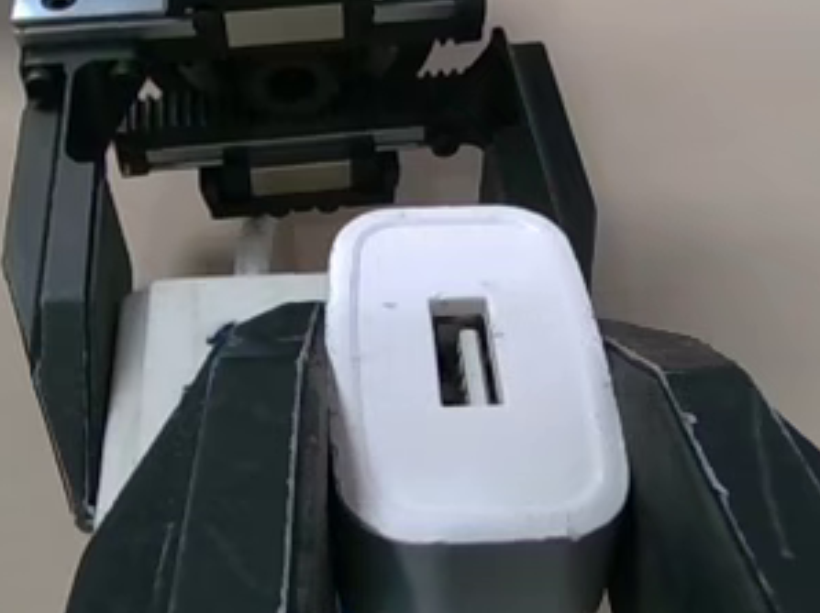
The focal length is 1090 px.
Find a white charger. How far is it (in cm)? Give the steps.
Location: (477, 427)
Endpoints: (343, 514), (624, 503)
Size in pixels = sqrt((624 - 343)**2 + (514 - 503)**2) = 281 px
True size ~ 2.0 cm
Depth = focal length * true size / size in pixels = 1090 * 2.0 / 281 = 7.8 cm
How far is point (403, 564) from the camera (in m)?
0.076
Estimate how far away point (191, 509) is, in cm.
6.4
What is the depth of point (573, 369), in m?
0.086
